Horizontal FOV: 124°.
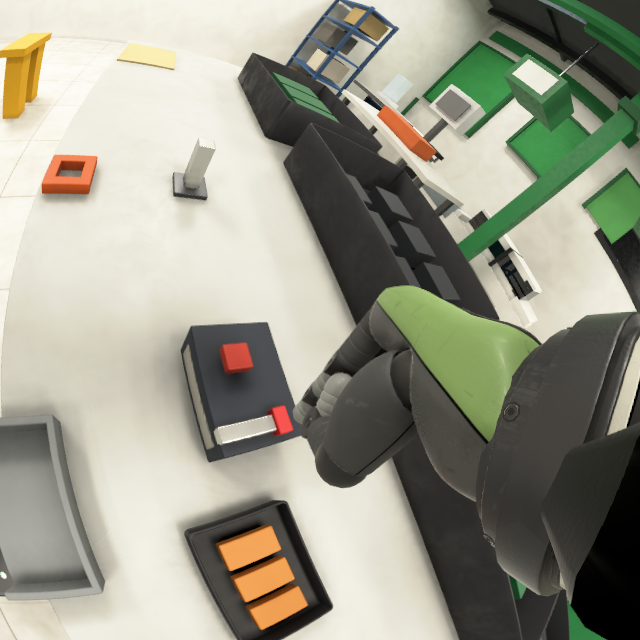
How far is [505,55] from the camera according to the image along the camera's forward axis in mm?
3196

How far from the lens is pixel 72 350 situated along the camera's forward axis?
0.763ft

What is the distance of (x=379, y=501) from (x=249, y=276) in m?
0.38

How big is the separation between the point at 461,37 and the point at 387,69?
73.94 inches

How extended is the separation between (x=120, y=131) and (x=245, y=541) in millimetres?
690

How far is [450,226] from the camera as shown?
3.29m

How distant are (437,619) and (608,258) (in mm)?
4956

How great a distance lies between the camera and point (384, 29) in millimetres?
2614

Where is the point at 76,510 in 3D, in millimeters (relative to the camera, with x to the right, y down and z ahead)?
(-211, 165, 157)

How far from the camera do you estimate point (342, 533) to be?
30.2 cm

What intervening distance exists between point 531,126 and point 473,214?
2.02m

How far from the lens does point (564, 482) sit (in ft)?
0.07

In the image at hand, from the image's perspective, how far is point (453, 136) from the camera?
4562mm

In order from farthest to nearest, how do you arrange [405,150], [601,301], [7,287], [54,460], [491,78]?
[491,78], [601,301], [405,150], [7,287], [54,460]

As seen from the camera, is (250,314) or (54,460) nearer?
(54,460)

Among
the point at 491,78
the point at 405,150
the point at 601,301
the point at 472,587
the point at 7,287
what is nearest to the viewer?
the point at 472,587

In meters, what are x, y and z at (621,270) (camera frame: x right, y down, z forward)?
(4.344, -0.713, 2.645)

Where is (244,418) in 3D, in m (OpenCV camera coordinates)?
(-0.069, 0.091, 0.257)

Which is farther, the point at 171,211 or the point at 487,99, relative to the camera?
the point at 487,99

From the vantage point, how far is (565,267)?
338.1cm

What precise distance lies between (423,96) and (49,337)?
23.004 feet

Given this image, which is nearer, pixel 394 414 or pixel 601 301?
pixel 394 414

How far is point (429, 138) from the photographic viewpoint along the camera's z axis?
8.850ft
